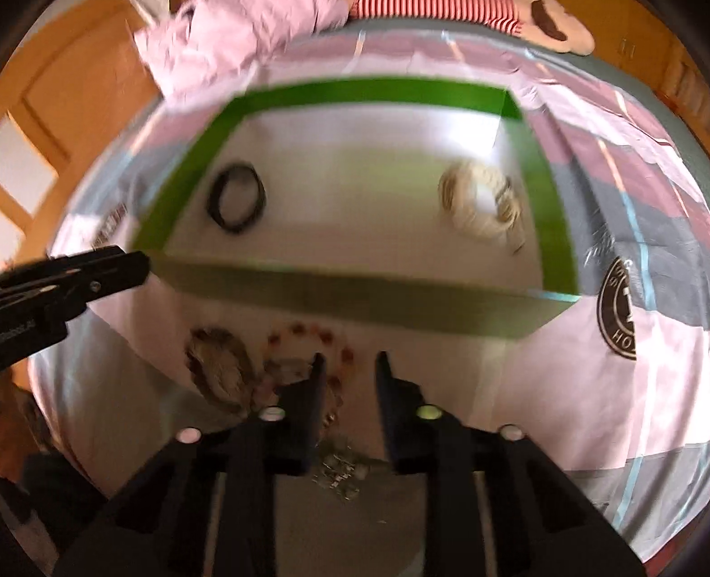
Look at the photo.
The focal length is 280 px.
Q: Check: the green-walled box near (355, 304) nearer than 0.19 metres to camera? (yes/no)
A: yes
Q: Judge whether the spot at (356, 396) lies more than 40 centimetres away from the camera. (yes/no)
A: no
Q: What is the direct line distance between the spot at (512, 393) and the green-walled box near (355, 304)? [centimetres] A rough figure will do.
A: 12 centimetres
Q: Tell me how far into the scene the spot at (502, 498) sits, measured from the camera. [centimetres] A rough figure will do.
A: 5 centimetres
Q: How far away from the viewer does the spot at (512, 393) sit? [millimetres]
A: 148 millimetres
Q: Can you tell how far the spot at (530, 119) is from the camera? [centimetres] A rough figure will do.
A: 25 centimetres
